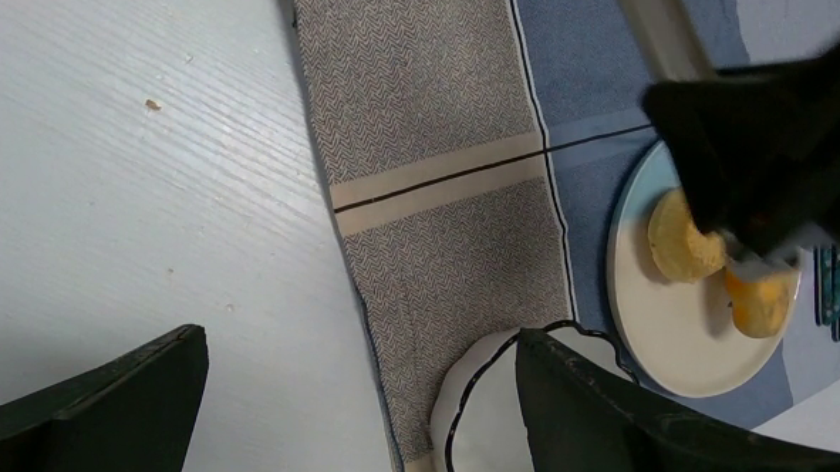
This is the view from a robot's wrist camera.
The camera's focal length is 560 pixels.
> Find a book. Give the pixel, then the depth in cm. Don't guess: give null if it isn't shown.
null
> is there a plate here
yes
